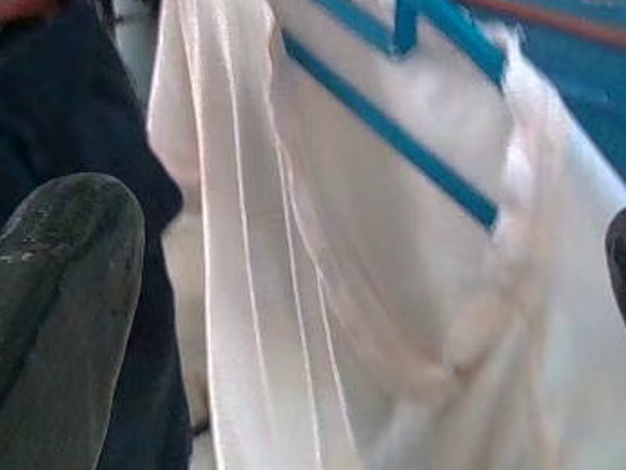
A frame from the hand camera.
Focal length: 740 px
Where along the depth axis is the spot at pixel (6, 380), counting from the camera?
Answer: 6.4 cm.
Figure out whether the spot at pixel (454, 372) or the spot at pixel (570, 200) is nearer the camera.
Answer: I'd say the spot at pixel (570, 200).
Estimate depth: the spot at pixel (48, 294).
Answer: It's about 7.2 cm away.
distance camera the spot at pixel (394, 351)
Answer: Its depth is about 37.6 cm.
Quick one: depth of the spot at pixel (33, 254)?
Answer: It's 7.7 cm away.
